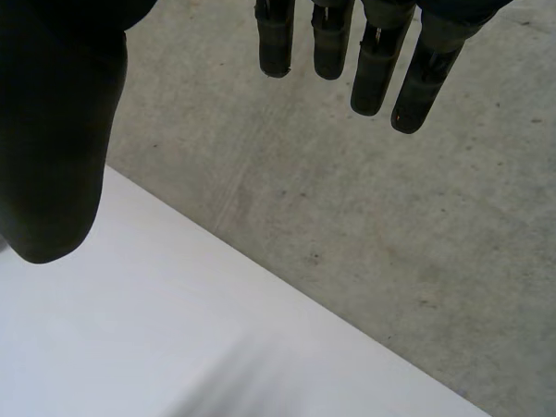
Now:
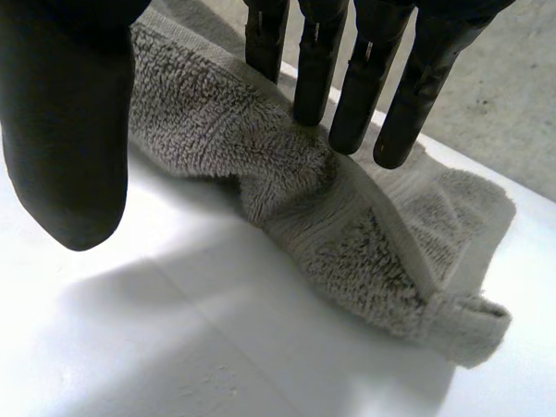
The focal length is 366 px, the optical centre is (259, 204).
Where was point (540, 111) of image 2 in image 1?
[351, 266]
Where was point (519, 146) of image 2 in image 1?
[340, 290]
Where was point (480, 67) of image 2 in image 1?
[311, 230]
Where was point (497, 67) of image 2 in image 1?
[322, 231]
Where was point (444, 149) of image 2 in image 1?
[289, 290]
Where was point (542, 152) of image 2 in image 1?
[354, 295]
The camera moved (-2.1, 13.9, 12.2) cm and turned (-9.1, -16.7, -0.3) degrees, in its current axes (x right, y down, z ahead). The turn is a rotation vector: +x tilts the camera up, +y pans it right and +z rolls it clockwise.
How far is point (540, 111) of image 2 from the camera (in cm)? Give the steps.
Match in image 1: (351, 266)
Lens distortion: small
With the camera's turn undone = (351, 266) rotated by (9.1, 16.7, 0.3) degrees = (475, 212)
Parallax in y = 212 - 111 = 101 px
Pixels from centre = 212 - 204 = 8 px
Depth = (focal length · move down - pixels from centre · move ahead) / parallax = (366 · 13.9 - 8 · 12.2) / 101 = (5087.4 - 97.6) / 101 = 4989.8 / 101 = 49.4 cm
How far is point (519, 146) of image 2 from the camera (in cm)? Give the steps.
Match in image 1: (340, 290)
Lens distortion: small
With the camera's turn undone = (340, 290) rotated by (9.1, 16.7, 0.3) degrees = (459, 237)
Parallax in y = 237 - 146 = 91 px
Pixels from centre = 237 - 204 = 33 px
Depth = (focal length · move down - pixels from centre · move ahead) / parallax = (366 · 13.9 - 33 · 12.2) / 91 = (5087.4 - 402.6) / 91 = 4684.8 / 91 = 51.5 cm
